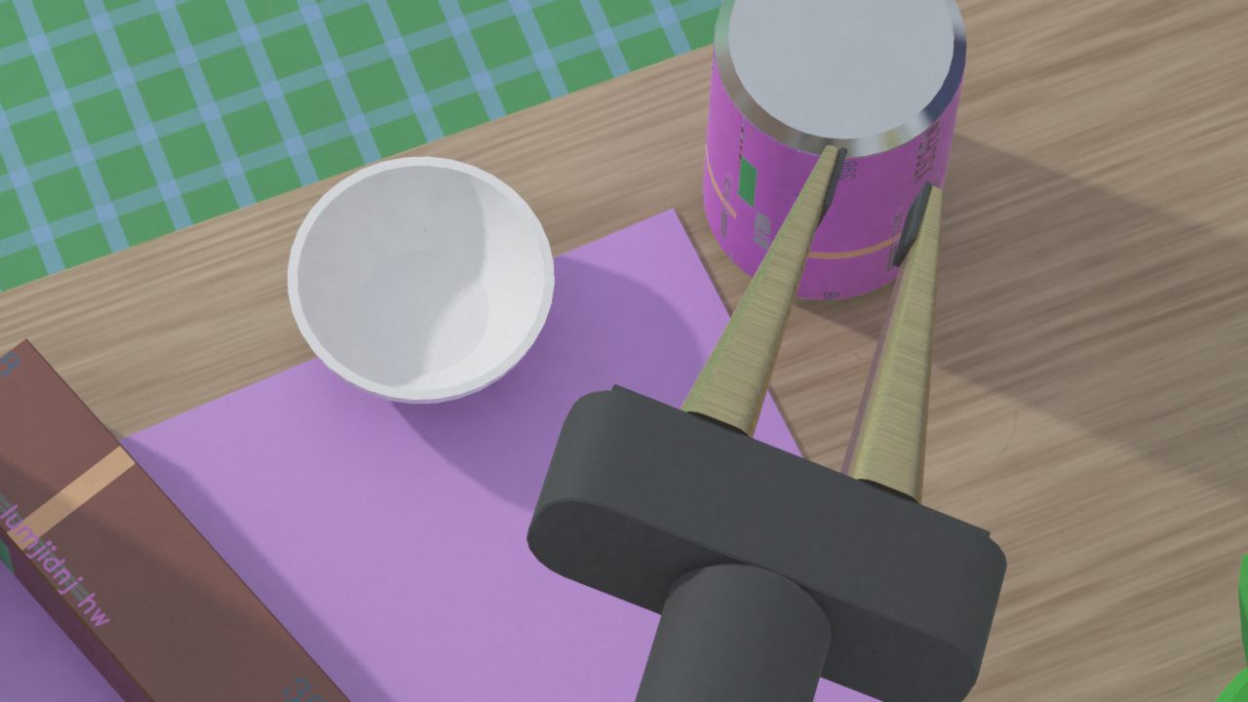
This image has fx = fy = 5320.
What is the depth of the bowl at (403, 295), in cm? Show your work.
True span: about 8.1 cm
Edges: (330, 369), (511, 188)
Span in pixels = sqrt((511 - 330)^2 + (369 - 188)^2) = 256 px
Distance from the camera = focal length * true span / span in pixels = 5320 * 8.1 / 256 = 168.3 cm
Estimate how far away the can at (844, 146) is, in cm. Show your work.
True span: about 7.2 cm
Edges: (707, 136), (948, 155)
Span in pixels = sqrt((948 - 707)^2 + (155 - 136)^2) = 242 px
Distance from the camera = focal length * true span / span in pixels = 5320 * 7.2 / 242 = 158.3 cm
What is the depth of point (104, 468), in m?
1.575
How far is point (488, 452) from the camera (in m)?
1.617
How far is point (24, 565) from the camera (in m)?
1.571
